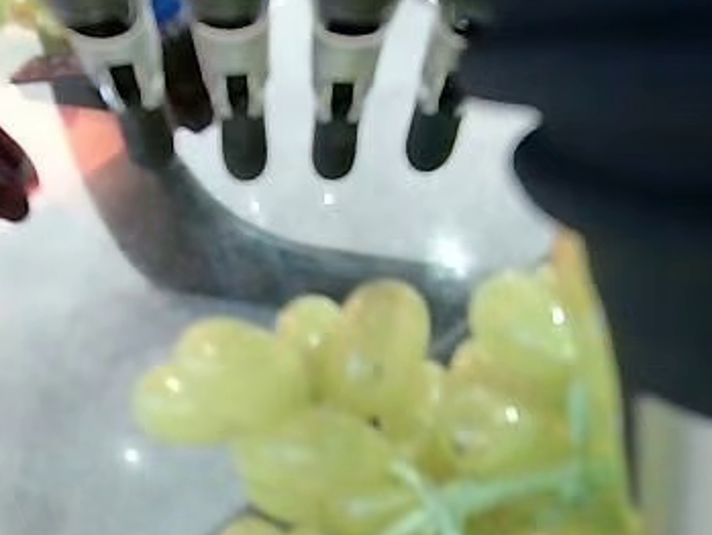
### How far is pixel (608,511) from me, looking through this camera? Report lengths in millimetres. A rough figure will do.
~112 mm.

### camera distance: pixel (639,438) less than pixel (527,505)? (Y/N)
Y.

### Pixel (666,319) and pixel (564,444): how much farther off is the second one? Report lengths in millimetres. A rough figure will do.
~69 mm.

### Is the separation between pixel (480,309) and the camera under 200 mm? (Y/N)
Y.

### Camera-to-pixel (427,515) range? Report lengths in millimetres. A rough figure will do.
~126 mm.

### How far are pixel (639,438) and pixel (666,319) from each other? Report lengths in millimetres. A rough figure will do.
~18 mm.

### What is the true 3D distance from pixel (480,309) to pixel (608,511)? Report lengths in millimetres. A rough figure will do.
~53 mm.

